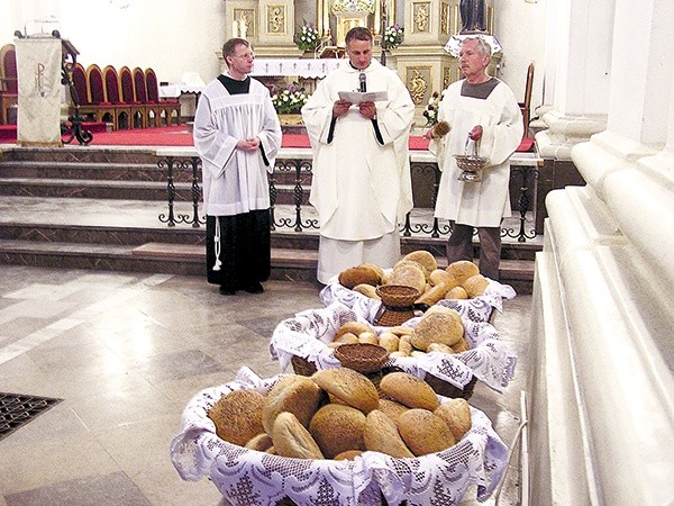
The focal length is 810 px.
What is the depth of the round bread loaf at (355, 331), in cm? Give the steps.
Endpoints: (333, 338), (375, 333)
Actual size ~ 14.8 cm
Size in the image = sqrt((375 - 333)**2 + (338 - 333)**2) = 42 px
Depth = focal length * actual size / size in the image = 810 * 14.8 / 42 = 285.4 cm
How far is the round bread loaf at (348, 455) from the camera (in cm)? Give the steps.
Endpoints: (334, 456), (361, 454)
Actual size ~ 5.9 cm
Size in the image = sqrt((361 - 334)**2 + (456 - 454)**2) = 27 px
Depth = focal length * actual size / size in the image = 810 * 5.9 / 27 = 177.0 cm
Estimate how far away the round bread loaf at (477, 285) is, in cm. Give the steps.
Endpoints: (465, 291), (487, 280)
Actual size ~ 10.4 cm
Size in the image = sqrt((487 - 465)**2 + (291 - 280)**2) = 25 px
Depth = focal length * actual size / size in the image = 810 * 10.4 / 25 = 337.0 cm
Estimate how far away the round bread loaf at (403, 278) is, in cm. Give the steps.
Endpoints: (388, 273), (426, 284)
Actual size ~ 16.6 cm
Size in the image = sqrt((426 - 388)**2 + (284 - 273)**2) = 40 px
Depth = focal length * actual size / size in the image = 810 * 16.6 / 40 = 336.2 cm
